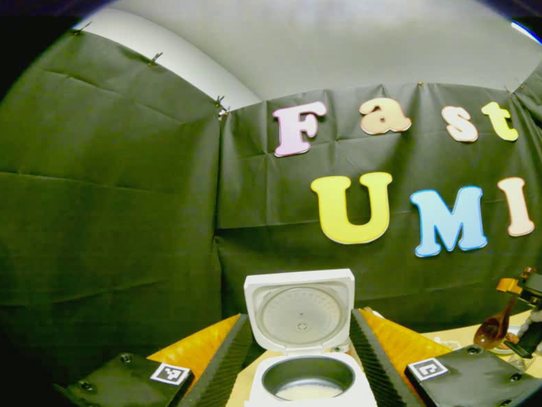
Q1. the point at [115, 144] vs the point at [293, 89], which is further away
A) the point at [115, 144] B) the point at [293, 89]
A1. B

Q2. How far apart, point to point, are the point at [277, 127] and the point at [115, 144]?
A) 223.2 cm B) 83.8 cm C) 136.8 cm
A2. B

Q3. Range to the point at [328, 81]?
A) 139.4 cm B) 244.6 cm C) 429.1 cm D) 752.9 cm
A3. B

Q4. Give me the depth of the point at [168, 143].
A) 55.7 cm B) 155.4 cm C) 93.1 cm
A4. C

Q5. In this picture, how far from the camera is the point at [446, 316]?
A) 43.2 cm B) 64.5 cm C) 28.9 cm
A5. B

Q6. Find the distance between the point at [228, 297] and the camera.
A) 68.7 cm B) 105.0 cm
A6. B

